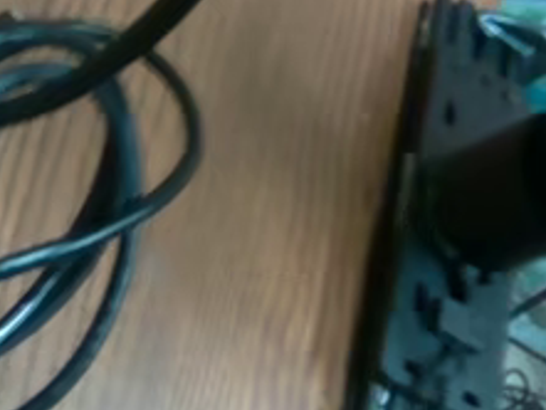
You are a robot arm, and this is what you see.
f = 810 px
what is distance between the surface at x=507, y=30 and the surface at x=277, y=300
23.4 cm
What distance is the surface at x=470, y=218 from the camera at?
39.0 cm
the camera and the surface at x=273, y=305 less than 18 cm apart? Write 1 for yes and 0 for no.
0
